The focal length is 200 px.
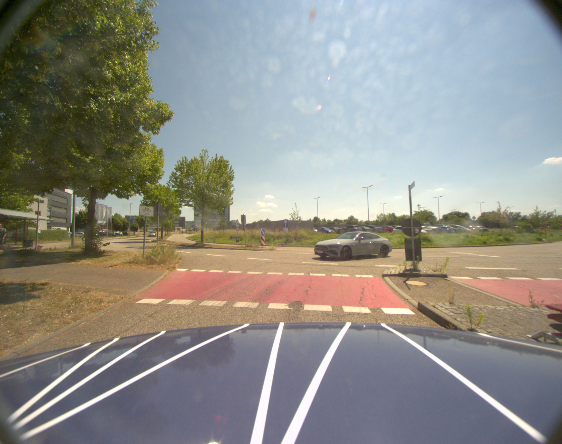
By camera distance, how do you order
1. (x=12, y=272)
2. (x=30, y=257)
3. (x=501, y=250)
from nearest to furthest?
(x=12, y=272)
(x=30, y=257)
(x=501, y=250)

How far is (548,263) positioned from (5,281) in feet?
66.2

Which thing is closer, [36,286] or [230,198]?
[36,286]

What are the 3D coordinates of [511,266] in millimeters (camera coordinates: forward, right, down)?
(7983, 9277, 1710)

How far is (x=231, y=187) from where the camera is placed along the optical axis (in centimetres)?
2172

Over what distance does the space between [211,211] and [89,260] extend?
37.3ft

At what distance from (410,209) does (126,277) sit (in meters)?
9.61

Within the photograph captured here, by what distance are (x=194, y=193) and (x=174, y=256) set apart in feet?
37.6

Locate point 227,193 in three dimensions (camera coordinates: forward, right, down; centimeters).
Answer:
(2042, -561, -314)

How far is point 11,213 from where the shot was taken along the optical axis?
543 inches

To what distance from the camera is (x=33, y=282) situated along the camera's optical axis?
588cm

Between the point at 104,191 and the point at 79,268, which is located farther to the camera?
the point at 104,191

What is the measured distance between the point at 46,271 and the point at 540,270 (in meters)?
17.8

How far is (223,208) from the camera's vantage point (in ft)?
63.6

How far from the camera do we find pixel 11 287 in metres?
5.46

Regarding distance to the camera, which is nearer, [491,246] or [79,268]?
[79,268]

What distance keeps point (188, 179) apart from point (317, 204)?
140 ft

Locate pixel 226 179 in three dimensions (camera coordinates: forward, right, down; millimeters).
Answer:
(19713, -5537, -4435)

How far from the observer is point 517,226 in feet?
99.2

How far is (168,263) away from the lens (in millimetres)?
8286

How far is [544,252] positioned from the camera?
13047mm

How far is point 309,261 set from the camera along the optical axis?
9870 mm

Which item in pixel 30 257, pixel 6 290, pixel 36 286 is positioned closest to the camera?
pixel 6 290
